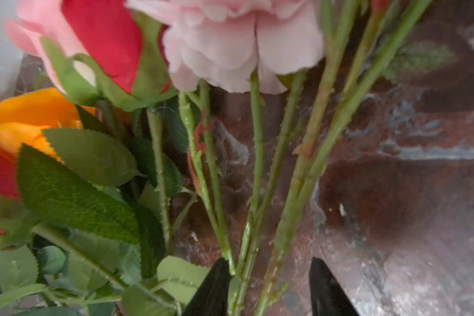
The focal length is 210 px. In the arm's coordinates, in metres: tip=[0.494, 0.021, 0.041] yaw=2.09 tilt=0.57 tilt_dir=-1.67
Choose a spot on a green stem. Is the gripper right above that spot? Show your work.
Green stem: at (259, 163)
Spot straight below the gripper: (287, 235)
Offset right in the image ≈ -0.011 m
Offset up in the image ≈ 0.040 m
Image right, in the arm's axes = (cos(yaw), sin(yaw)) = (cos(2.09), sin(2.09)) = (-0.496, 0.868)
Image up, in the arm's axes = (-sin(yaw), cos(yaw)) = (-0.868, -0.496)
Move = offset right × image right + offset up × image up = -0.011 × (-0.496, 0.868) + 0.040 × (-0.868, -0.496) = (-0.029, -0.029) m
Target = tip + move = (0.494, 0.021) + (-0.029, -0.029) = (0.465, -0.008) m
Length of the move = √((-0.029)² + (-0.029)²) = 0.041 m
Lined up (within 0.02 m)? 0.041 ≥ 0.02, so no
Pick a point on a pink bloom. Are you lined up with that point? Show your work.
Pink bloom: at (237, 8)
Spot straight below the gripper: (287, 235)
Offset right in the image ≈ 0.002 m
Offset up in the image ≈ 0.091 m
Image right, in the arm's axes = (cos(yaw), sin(yaw)) = (cos(2.09), sin(2.09)) = (-0.496, 0.868)
Image up, in the arm's axes = (-sin(yaw), cos(yaw)) = (-0.868, -0.496)
Move = offset right × image right + offset up × image up = 0.002 × (-0.496, 0.868) + 0.091 × (-0.868, -0.496) = (-0.080, -0.043) m
Target = tip + move = (0.494, 0.021) + (-0.080, -0.043) = (0.414, -0.022) m
Length of the move = √((-0.080)² + (-0.043)²) = 0.091 m
Lined up (within 0.02 m)? 0.091 ≥ 0.02, so no
